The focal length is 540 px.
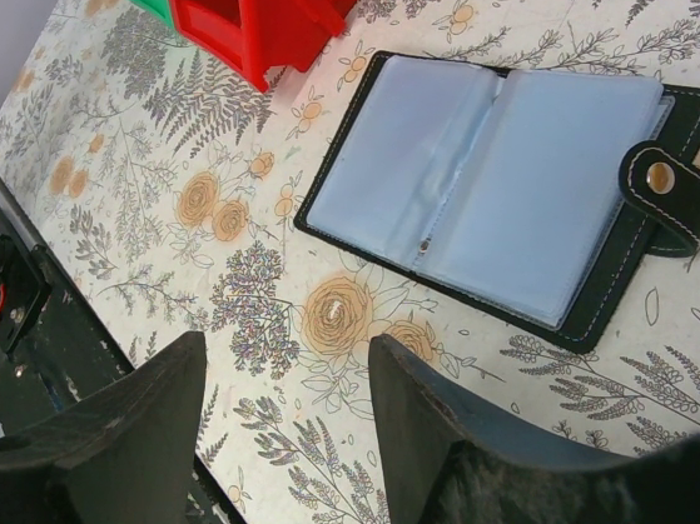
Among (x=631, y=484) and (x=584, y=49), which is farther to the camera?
(x=584, y=49)

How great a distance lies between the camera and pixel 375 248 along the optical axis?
0.257m

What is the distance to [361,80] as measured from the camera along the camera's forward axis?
0.295 m

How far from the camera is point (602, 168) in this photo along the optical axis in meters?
0.210

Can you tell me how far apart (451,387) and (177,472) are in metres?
0.057

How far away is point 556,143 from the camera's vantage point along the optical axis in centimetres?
22.1

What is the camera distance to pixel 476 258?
0.226m

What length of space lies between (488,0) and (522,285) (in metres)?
0.151

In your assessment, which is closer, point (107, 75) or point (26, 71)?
point (107, 75)

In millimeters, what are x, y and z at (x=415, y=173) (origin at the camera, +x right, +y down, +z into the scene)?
(29, -40, 254)

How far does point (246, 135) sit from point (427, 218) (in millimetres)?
158

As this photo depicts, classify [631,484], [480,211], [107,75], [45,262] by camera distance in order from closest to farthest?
[631,484] < [480,211] < [45,262] < [107,75]

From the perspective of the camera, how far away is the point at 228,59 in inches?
12.89

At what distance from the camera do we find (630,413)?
0.190m

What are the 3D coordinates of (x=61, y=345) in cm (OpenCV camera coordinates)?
(-22.2, 6.5, 39.3)

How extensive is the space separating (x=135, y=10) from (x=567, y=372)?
1.628 feet

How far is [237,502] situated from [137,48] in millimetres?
403

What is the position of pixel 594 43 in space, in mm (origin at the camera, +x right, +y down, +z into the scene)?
(101, -91, 240)

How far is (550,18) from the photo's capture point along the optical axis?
255 millimetres

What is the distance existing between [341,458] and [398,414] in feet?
0.475

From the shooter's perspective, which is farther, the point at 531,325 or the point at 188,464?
the point at 531,325

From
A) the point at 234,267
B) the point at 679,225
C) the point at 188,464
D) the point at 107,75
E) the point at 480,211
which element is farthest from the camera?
the point at 107,75

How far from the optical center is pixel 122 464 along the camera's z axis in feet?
0.235
